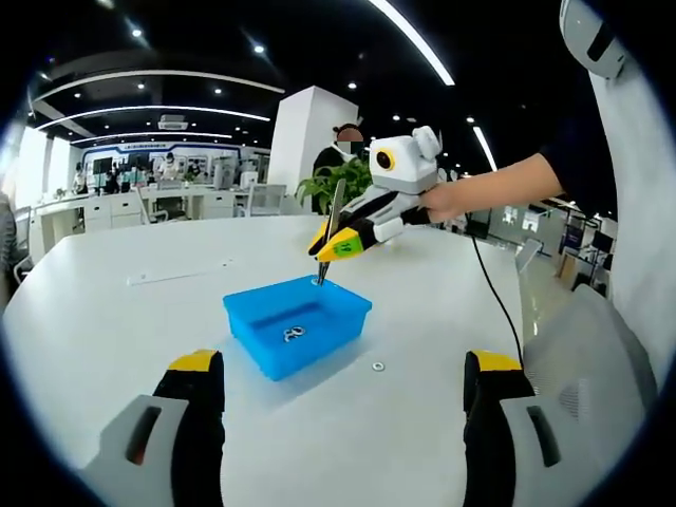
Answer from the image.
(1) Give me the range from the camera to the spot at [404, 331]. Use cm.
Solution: Somewhere near 32.9 cm.
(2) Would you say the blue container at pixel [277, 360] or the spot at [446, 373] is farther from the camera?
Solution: That's the spot at [446, 373].
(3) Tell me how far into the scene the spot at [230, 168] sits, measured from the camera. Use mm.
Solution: 2986 mm or so.
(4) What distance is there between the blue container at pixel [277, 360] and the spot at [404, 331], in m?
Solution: approx 0.213 m
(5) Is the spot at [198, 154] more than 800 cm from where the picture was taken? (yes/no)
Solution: No.
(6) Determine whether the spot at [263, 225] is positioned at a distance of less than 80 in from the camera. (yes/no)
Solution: Yes.
